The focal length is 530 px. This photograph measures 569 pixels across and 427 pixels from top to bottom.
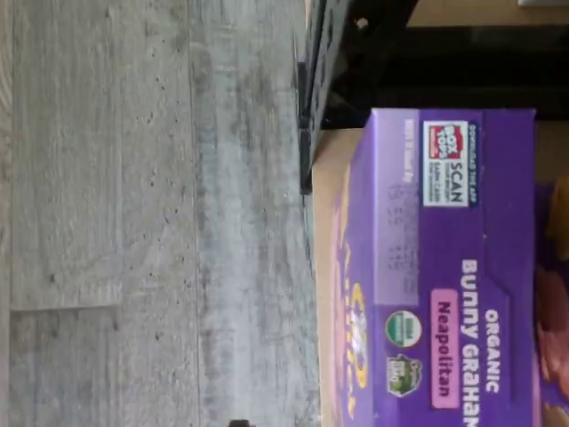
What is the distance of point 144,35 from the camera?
1.448 ft

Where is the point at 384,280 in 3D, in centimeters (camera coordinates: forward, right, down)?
(15.0, 2.6, 1.6)

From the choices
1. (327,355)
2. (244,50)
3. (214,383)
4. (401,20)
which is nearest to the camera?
(401,20)

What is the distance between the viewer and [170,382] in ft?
1.340

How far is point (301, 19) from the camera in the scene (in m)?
0.448

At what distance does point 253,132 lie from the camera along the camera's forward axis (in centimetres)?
43.5

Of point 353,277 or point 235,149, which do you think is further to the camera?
point 235,149

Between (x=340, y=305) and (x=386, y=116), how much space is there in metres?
0.099

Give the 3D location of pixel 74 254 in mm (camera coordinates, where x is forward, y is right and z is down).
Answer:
(418, -169, 25)

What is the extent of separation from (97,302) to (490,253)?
33.8 centimetres

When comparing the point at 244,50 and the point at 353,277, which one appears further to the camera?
the point at 244,50

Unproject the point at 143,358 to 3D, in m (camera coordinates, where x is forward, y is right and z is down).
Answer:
(0.410, -0.113, 0.103)

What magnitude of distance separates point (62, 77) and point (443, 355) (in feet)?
1.303

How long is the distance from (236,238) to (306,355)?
4.17 inches

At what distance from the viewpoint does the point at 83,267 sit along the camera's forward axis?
41.7 centimetres

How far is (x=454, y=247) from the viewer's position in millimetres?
150

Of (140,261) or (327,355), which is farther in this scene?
(140,261)

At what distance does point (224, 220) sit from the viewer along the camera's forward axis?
1.396ft

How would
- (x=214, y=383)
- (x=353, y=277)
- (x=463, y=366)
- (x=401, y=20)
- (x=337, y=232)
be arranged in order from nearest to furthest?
(x=463, y=366) → (x=353, y=277) → (x=401, y=20) → (x=337, y=232) → (x=214, y=383)

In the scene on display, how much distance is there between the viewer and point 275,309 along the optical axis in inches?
16.47

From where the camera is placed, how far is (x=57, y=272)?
416 millimetres

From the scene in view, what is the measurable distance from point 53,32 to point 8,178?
124 mm

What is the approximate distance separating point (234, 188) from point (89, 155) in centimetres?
11.8
